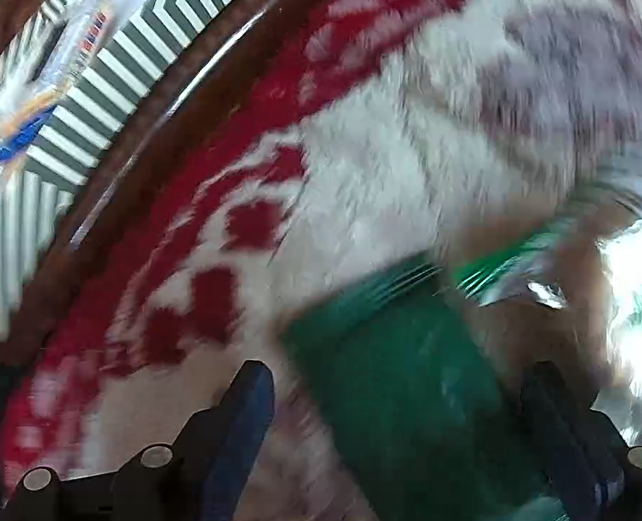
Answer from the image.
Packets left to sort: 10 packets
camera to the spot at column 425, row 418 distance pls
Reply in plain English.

Roughly 11.2 cm from the viewpoint.

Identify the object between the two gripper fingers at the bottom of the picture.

It is a green plastic packet.

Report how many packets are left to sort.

10 packets

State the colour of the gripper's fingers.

Black

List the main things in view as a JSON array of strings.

["green packet", "black gripper fingers", "red and cream patterned fabric", "dark brown curved edge", "striped surface", "shiny clear plastic"]

